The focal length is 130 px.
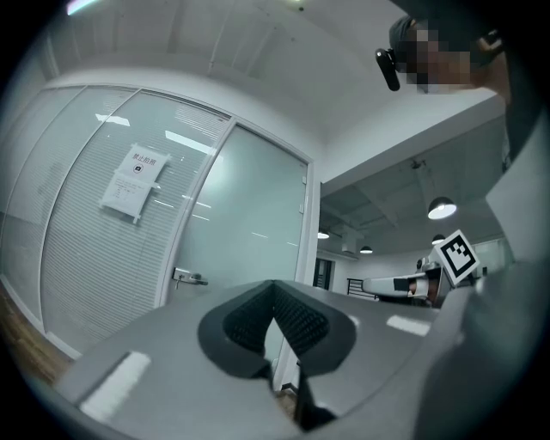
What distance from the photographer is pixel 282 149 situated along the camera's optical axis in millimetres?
1162

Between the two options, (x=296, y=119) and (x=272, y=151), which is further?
(x=296, y=119)

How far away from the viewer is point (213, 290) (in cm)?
66.6

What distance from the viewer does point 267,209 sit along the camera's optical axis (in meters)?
0.954

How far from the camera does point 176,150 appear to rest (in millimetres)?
688

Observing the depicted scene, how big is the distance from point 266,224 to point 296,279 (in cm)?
47.4

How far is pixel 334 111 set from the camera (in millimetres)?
1549

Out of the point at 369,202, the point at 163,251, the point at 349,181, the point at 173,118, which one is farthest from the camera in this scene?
the point at 369,202

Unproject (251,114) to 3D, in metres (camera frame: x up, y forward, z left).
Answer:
(1.001, 1.040, 0.221)

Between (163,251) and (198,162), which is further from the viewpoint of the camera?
(198,162)

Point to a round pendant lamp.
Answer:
[443, 207]

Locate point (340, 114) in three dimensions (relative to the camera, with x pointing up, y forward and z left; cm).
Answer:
(151.4, 146.1, -96.3)

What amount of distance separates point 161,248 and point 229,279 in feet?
1.421

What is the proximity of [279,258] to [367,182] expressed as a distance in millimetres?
2975

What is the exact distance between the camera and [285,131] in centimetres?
120.2

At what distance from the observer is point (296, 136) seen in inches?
50.02

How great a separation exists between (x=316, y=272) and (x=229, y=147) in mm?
4774

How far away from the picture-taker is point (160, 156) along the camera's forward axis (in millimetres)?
618
